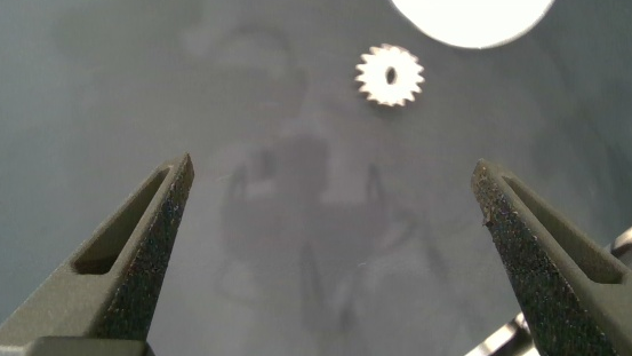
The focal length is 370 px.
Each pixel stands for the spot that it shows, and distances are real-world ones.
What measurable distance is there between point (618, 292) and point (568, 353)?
0.016 m

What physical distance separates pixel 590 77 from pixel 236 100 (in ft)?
0.962

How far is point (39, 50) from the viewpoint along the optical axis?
26.6 centimetres

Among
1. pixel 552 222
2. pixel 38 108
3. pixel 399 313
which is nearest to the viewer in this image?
pixel 552 222

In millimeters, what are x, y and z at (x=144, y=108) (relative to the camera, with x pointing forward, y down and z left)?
(278, -54, 132)

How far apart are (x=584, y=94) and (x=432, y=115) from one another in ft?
0.434

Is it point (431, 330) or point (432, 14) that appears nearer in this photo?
point (432, 14)

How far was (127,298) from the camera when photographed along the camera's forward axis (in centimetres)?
7.5

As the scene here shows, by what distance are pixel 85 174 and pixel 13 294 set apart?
0.113m

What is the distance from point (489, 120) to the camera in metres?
0.310

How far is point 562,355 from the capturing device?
3.23 inches

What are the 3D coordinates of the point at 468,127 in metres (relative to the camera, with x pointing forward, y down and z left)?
(0.309, -0.041, -0.125)

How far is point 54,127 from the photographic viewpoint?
0.893 feet

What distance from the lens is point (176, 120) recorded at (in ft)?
0.926

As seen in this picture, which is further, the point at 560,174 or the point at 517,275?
the point at 560,174

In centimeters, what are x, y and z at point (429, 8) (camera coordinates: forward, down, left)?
(28.9, -13.1, -8.7)

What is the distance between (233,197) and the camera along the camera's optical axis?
0.294 meters

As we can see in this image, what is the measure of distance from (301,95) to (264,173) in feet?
0.222

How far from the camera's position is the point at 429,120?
0.305 meters

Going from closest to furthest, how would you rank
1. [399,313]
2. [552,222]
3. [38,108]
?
1. [552,222]
2. [38,108]
3. [399,313]

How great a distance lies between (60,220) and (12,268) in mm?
54

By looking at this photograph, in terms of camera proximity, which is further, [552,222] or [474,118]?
[474,118]

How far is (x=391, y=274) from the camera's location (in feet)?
1.038
